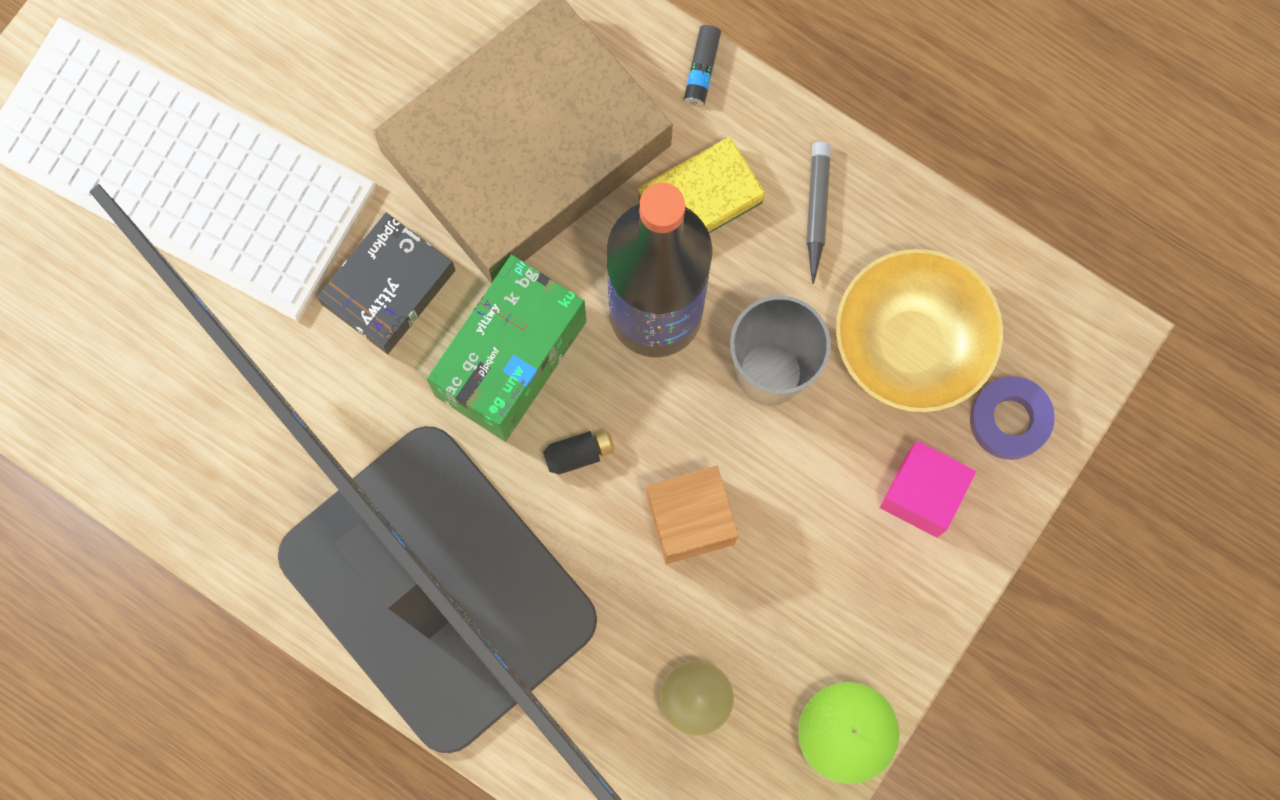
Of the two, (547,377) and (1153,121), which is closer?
(547,377)

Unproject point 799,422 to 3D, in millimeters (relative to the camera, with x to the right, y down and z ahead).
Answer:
(128, 18, 1583)

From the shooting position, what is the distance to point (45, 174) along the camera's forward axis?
160.4 centimetres

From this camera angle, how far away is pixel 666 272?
4.536 ft

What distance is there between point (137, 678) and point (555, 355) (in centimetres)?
101.7

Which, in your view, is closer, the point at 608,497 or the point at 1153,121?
the point at 608,497

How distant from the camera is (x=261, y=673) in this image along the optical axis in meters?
2.342

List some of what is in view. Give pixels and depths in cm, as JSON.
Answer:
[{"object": "bowl", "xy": [919, 330], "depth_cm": 159.4}, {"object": "sponge", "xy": [715, 184], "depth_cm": 159.5}]

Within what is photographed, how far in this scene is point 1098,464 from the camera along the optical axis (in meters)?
2.397

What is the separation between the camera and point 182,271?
160.4cm

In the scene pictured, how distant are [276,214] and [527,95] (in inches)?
8.86

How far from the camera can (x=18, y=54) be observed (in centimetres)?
163.8

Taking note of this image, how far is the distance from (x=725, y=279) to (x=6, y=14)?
4.290 ft

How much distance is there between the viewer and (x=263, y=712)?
2.334 metres

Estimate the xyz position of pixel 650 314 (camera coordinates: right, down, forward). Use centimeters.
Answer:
(0.8, -6.3, 145.0)

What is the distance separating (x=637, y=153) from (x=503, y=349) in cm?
19.6

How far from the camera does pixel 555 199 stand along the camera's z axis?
156.0cm
